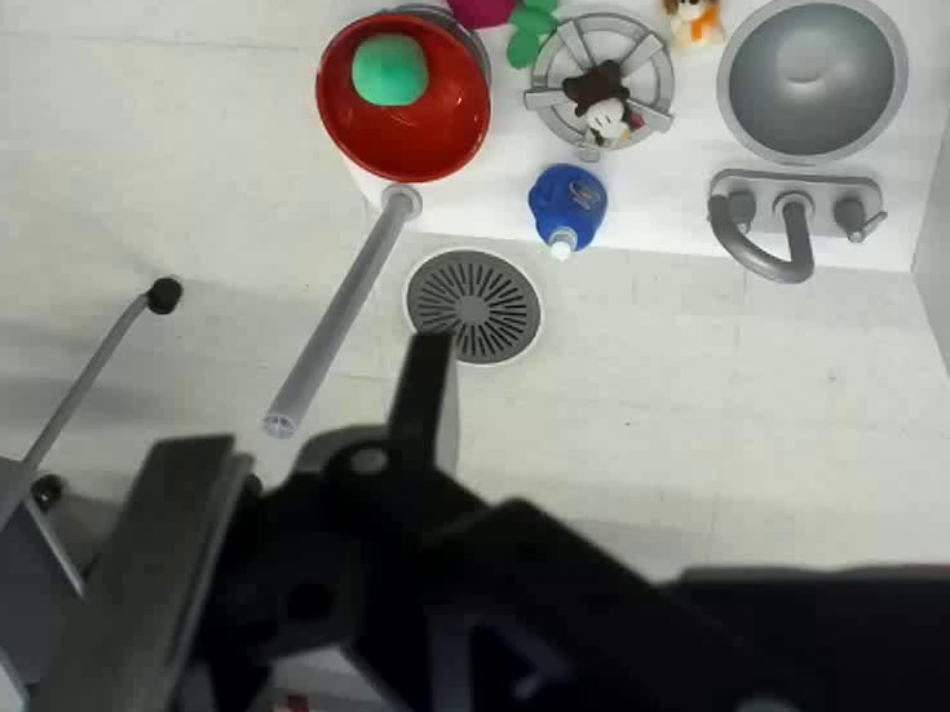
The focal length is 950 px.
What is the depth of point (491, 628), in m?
0.089
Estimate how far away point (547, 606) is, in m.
0.083
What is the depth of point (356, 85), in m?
0.858
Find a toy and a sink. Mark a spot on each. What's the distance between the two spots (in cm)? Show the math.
Toy: at (597, 87), depth ≈ 86.4 cm
Sink: at (812, 83), depth ≈ 86.5 cm
Gap across the image ≈ 19.6 cm
Depth gap = 86.5 - 86.4 = 0.1 cm
Straight-line distance = sqrt(gap across the image^2 + depth gap^2) = sqrt(19.6^2 + 0.1^2) = 19.6 cm
